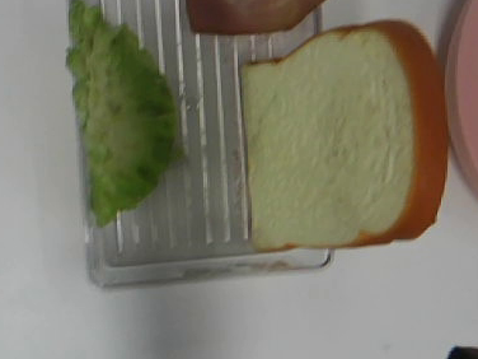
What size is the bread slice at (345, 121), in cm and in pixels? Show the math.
True size ≈ 10.0 cm
Opposite edges: (339, 28), (353, 244)
Size in pixels = √((353 - 339)² + (244 - 28)²) = 216 px
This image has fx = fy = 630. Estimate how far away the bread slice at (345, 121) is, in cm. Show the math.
Depth = focal length · true size / size in pixels = 630 · 10.0 / 216 = 29.2 cm
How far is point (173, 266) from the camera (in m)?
0.378
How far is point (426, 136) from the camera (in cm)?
25.7
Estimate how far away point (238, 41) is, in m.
0.379
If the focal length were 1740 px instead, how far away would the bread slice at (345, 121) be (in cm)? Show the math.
Depth = focal length · true size / size in pixels = 1740 · 10.0 / 216 = 80.6 cm
